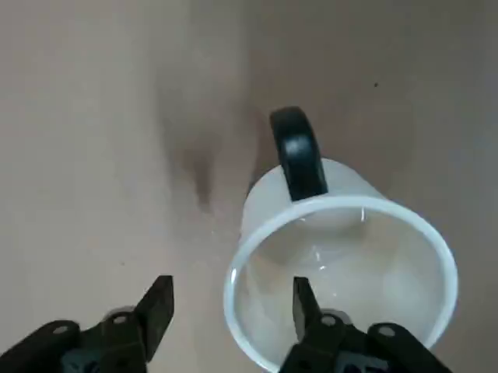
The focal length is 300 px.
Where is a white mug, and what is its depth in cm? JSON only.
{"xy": [342, 264], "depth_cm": 21.0}
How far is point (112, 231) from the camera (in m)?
0.213
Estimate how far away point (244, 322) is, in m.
0.138
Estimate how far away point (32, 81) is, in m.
0.181
